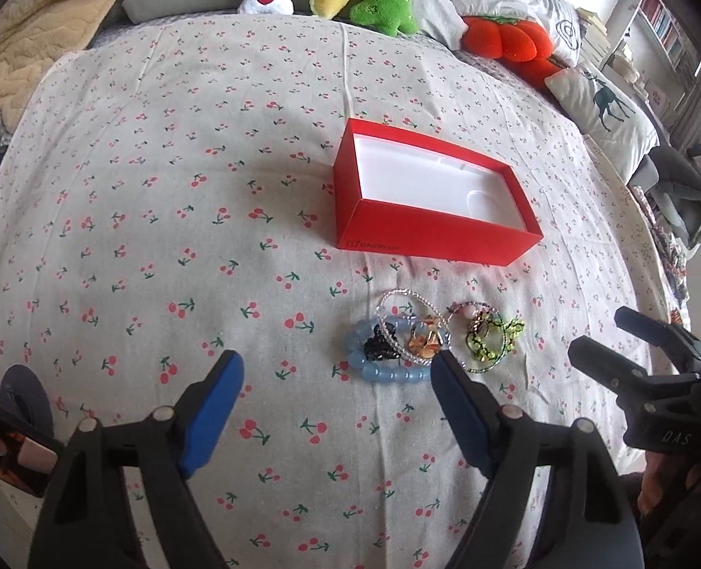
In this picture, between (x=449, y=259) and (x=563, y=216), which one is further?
(x=563, y=216)

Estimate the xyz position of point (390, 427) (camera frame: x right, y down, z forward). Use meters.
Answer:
(0.026, 0.091, 0.166)

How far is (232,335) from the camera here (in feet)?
0.540

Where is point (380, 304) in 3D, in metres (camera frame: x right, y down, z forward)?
(0.021, 0.014, 0.203)

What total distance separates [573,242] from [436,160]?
0.263 metres

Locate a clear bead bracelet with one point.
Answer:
(396, 297)

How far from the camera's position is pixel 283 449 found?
0.472 feet

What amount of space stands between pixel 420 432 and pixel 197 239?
0.659 ft

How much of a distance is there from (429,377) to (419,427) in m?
0.036

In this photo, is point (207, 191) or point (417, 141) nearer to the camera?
point (207, 191)

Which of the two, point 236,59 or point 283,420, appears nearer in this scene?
point 283,420

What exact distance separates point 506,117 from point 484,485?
21.03 inches

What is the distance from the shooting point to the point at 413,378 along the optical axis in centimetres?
18.3

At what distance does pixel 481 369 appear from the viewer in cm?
20.4

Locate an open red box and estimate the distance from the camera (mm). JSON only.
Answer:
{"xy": [434, 240], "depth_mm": 210}

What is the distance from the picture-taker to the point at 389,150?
0.223 metres

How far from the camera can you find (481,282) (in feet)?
0.781

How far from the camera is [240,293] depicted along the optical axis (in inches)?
6.89

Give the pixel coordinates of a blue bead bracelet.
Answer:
(385, 373)

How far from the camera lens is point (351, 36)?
12.97 inches
